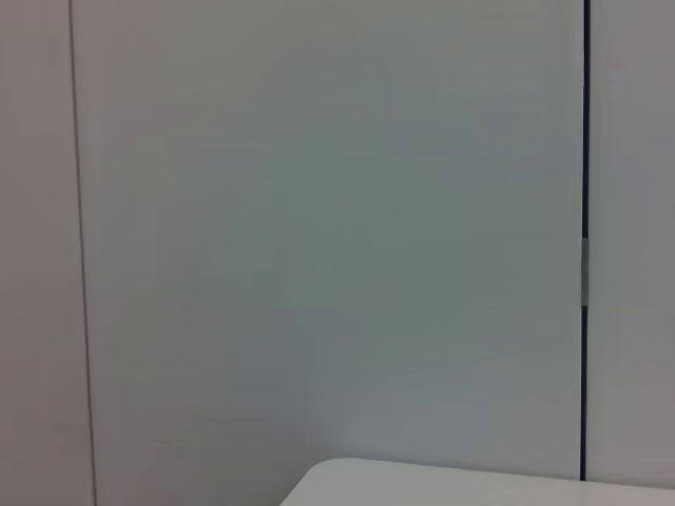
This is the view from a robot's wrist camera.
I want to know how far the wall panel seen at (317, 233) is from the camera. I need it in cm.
~48.2 cm.
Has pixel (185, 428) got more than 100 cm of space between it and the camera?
No.
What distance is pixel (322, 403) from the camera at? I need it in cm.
~49.9 cm.
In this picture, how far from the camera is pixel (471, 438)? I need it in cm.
~46.2 cm.
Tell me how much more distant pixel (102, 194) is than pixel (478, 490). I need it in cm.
~11.7 cm.
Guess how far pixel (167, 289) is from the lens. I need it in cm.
~53.6 cm.
